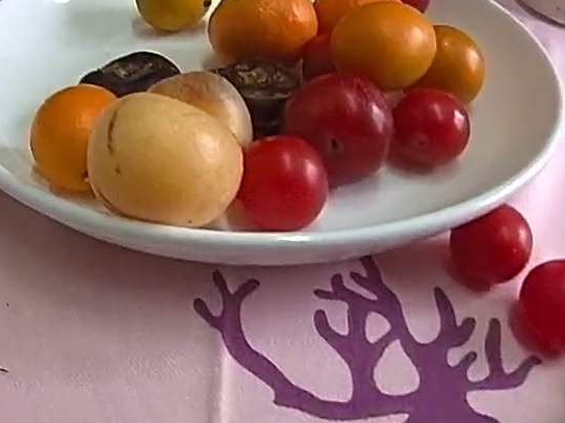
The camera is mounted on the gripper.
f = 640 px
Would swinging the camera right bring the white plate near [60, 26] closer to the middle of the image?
no
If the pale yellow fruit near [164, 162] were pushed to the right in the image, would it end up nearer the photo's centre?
yes
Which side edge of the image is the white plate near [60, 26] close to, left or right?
left
